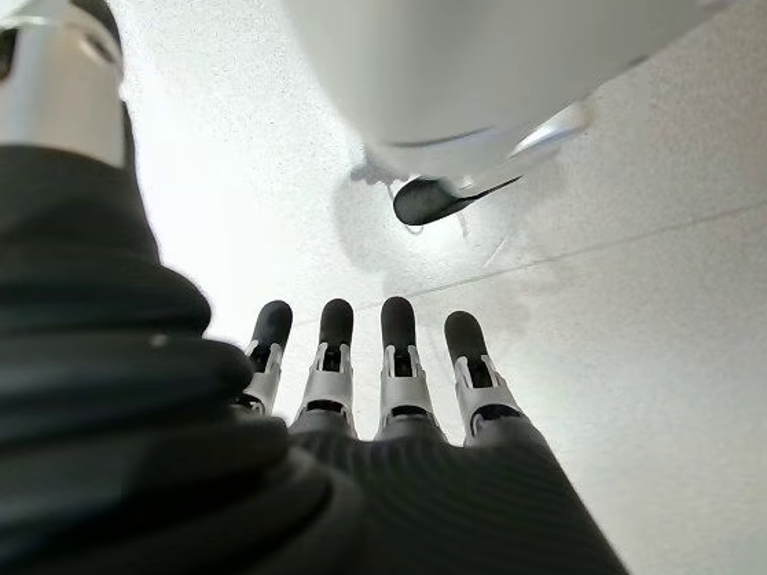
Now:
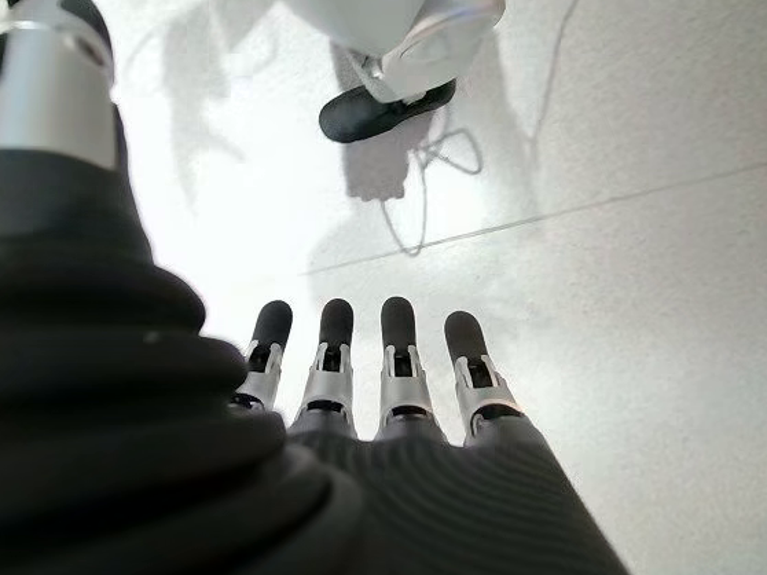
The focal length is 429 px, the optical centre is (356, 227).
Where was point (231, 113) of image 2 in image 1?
[175, 186]
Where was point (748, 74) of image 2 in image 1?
[637, 141]
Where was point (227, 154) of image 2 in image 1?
[173, 225]
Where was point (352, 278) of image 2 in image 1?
[297, 335]
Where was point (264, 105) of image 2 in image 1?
[206, 178]
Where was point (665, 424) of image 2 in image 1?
[586, 457]
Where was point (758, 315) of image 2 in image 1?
[661, 355]
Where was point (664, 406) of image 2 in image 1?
[584, 440]
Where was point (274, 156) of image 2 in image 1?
[218, 224]
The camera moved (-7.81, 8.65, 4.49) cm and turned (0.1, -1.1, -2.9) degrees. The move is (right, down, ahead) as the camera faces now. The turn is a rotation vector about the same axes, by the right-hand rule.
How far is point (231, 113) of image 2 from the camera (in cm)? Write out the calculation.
Same point in image 1: (175, 186)
Lens distortion: small
With the camera's turn undone = (175, 186) rotated by (-0.1, 1.1, 2.9) degrees = (187, 178)
Parallax in y = 178 − 113 = 65 px
Pixels from centre = 178 − 227 = -49 px
Depth = (focal length × move down − pixels from centre × move ahead) / parallax = (429 × 8.65 − (-49) × 4.49) / 65 = (3710.85 − (-220.01)) / 65 = 3930.86 / 65 = 60.5 cm
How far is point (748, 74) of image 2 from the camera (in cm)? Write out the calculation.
Same point in image 1: (637, 141)
Lens distortion: too large to triangulate
Depth ≈ 51.8 cm
